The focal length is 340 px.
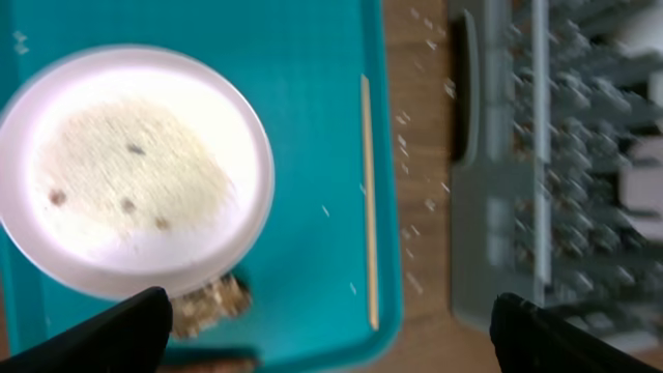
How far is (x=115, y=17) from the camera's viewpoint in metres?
0.260

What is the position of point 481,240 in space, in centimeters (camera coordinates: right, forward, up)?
(14.2, 32.2, -5.1)

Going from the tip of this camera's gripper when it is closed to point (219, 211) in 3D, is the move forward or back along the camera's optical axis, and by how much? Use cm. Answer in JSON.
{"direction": "forward", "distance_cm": 18.5}

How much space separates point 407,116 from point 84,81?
0.276 metres

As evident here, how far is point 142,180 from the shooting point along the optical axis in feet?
0.858

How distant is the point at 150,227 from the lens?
264mm

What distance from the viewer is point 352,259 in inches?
12.68

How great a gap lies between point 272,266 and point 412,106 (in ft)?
0.687

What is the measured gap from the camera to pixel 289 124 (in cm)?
30.3

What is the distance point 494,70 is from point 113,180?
1.108 ft

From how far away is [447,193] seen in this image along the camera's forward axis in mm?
356

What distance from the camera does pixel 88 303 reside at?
10.03 inches

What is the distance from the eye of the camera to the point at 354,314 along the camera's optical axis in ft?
1.059

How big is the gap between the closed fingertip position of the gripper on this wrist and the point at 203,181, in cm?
21.2

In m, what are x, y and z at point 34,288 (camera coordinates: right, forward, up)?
(-0.216, 0.242, -0.073)

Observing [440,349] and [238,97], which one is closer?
[238,97]

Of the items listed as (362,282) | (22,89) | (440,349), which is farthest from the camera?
(440,349)

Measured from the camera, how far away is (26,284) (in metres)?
0.237

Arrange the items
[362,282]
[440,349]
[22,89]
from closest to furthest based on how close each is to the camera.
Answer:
[22,89] → [362,282] → [440,349]

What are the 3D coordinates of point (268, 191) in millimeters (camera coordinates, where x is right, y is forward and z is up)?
(-54, 287, -3)

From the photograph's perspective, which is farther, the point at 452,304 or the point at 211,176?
the point at 452,304

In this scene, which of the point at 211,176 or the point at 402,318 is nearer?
the point at 211,176

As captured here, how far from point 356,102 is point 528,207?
177 mm

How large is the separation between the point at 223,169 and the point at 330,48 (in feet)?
0.493

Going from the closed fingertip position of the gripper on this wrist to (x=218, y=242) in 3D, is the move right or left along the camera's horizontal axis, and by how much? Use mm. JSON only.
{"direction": "left", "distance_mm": 94}

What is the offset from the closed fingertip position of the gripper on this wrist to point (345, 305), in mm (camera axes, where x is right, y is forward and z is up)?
(13, 224, -78)

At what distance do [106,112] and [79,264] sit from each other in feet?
0.378
